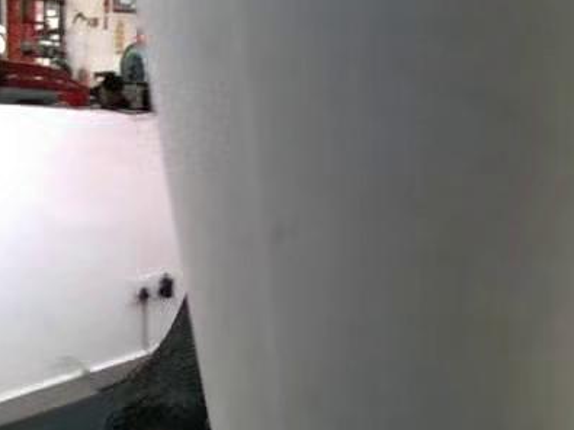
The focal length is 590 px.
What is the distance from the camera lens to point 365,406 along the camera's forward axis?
6.0 centimetres

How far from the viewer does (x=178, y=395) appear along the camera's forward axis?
70 mm

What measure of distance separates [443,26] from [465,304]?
0.98 inches

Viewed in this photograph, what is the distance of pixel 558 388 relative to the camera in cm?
5.9

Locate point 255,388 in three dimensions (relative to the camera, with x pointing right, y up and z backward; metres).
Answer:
(-0.004, -0.019, -0.065)

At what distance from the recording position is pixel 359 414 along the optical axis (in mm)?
61

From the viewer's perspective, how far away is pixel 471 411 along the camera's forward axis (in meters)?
0.058

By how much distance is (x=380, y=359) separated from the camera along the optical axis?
0.058m

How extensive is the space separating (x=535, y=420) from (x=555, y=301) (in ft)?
0.046

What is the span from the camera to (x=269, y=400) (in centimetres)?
6.5

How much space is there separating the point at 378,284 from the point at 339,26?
0.076 ft

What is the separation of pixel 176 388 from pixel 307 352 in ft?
0.065

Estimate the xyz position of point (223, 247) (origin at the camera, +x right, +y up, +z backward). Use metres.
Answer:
(-0.006, -0.003, -0.061)

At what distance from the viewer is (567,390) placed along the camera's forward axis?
59mm

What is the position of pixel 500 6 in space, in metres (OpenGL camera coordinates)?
(0.017, 0.016, -0.046)

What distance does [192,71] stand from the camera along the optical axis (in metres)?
0.056
